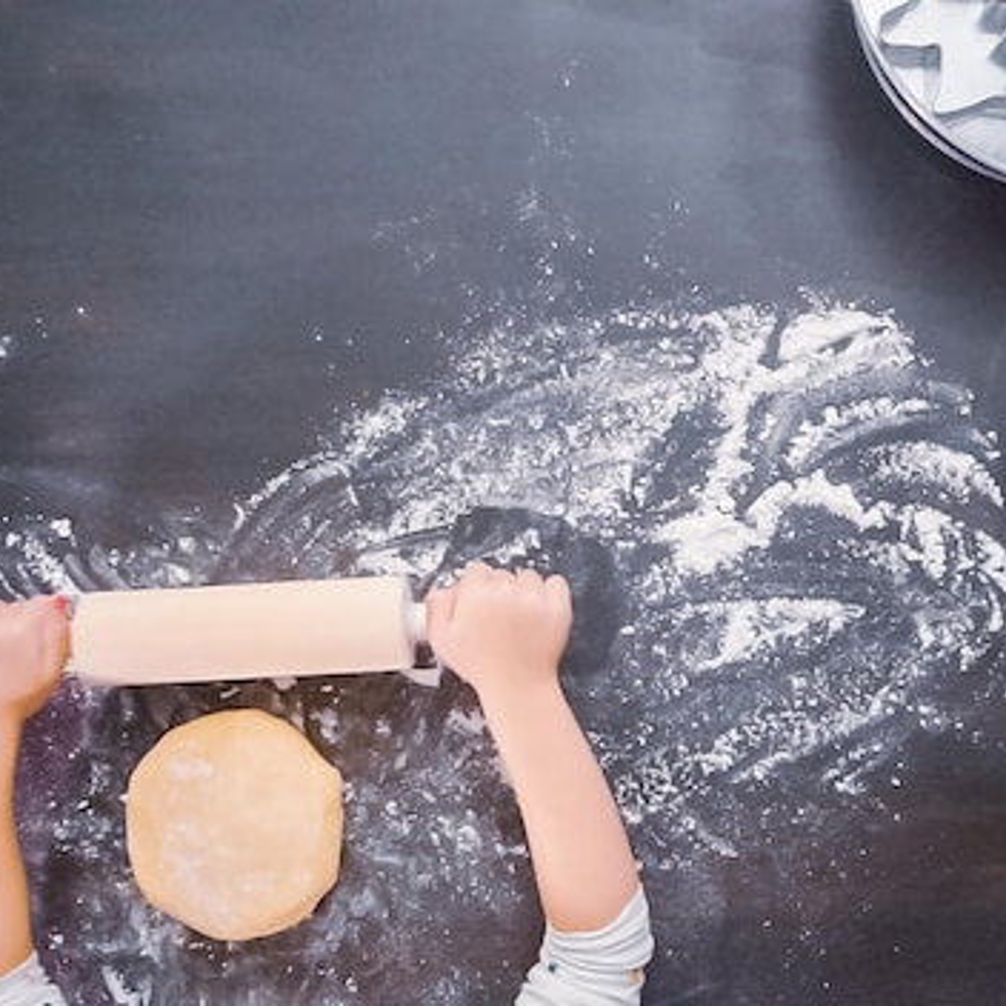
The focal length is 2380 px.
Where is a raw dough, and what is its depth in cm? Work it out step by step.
Position in the image: (235, 824)
Edges: (212, 713), (255, 935)
Size in pixels = √((255 − 212)² + (935 − 713)²) = 226 px
True size ≈ 11.6 cm
Distance from the camera = focal length × true size / size in pixels = 2380 × 11.6 / 226 = 122.2 cm
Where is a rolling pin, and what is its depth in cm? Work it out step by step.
Position in the image: (250, 633)
Edges: (72, 638), (424, 627)
Size in pixels = √((424 − 72)² + (638 − 627)²) = 352 px
True size ≈ 17.3 cm
Distance from the camera = focal length × true size / size in pixels = 2380 × 17.3 / 352 = 117.0 cm
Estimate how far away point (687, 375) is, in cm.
126.6
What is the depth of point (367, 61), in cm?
126.9
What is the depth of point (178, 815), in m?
1.22
